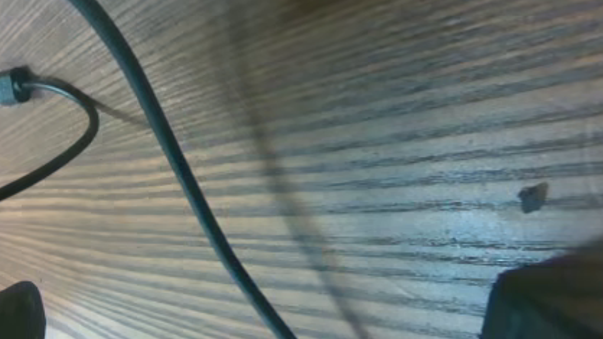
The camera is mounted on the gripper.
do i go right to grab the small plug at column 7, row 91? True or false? False
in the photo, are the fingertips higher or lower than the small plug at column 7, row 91 Lower
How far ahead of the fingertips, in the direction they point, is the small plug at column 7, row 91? 11.7 cm
